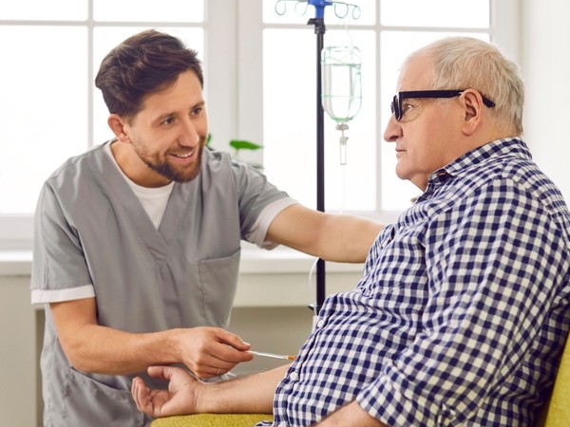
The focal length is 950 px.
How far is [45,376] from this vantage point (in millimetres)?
2291

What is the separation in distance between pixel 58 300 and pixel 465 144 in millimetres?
993

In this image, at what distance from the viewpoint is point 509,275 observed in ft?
4.45

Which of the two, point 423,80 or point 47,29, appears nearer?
point 423,80

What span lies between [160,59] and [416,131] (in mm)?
743

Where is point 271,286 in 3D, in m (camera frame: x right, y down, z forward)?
(-0.04, 0.21, 2.68)

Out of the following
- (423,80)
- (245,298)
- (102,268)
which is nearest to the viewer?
(423,80)

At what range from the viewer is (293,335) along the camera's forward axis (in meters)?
2.81

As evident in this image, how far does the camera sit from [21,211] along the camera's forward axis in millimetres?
2946

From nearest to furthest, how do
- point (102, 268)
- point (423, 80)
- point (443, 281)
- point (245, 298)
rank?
point (443, 281), point (423, 80), point (102, 268), point (245, 298)

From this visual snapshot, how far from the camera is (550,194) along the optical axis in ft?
4.84

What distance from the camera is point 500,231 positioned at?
1.39 meters

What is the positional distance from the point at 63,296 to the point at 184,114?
0.50 metres

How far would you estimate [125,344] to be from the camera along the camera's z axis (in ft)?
6.68

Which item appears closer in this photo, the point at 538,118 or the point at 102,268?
the point at 102,268

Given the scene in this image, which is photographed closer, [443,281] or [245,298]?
[443,281]

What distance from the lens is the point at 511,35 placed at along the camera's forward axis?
119 inches

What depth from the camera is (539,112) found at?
114 inches

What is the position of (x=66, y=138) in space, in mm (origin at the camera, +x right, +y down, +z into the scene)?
(-670, -232, 2945)

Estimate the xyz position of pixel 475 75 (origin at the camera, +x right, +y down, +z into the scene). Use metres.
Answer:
(0.33, -0.24, 1.65)

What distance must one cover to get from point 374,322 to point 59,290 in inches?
34.4

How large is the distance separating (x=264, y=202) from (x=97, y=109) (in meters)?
0.87

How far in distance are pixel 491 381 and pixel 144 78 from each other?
1.17 m
